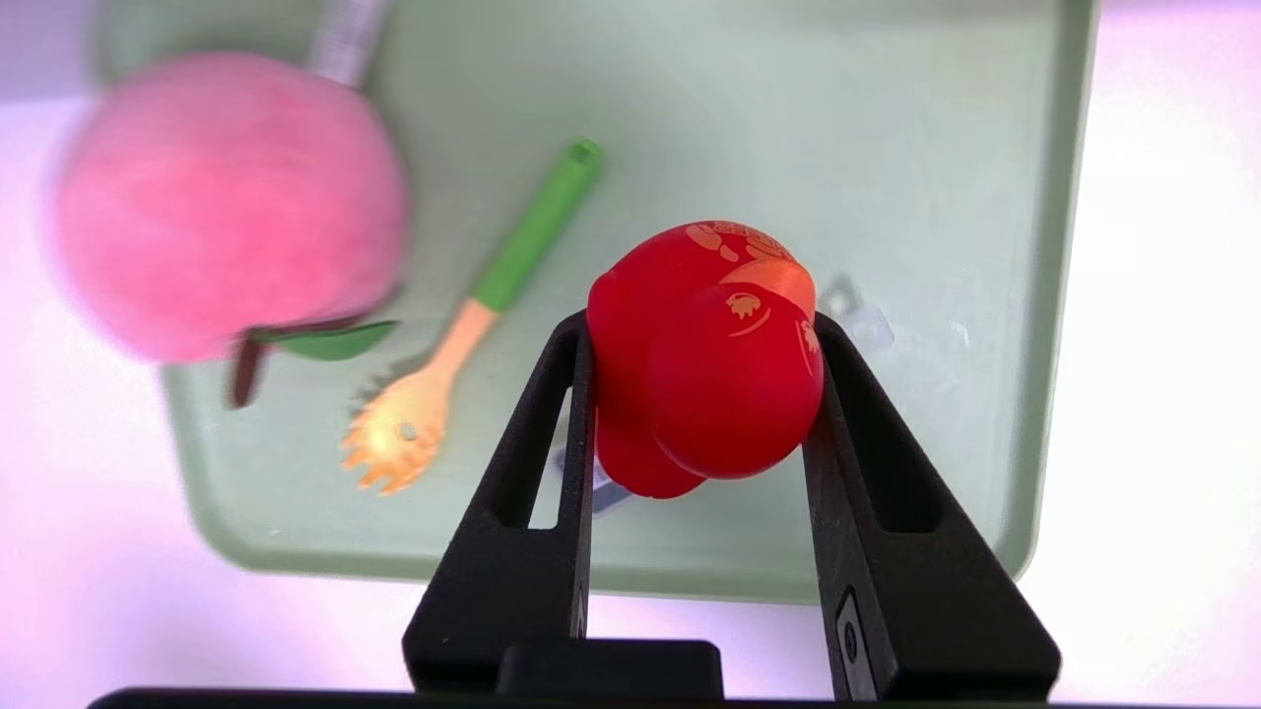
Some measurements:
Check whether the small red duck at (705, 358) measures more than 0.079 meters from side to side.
nope
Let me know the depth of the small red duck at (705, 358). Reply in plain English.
Maybe 0.089 meters.
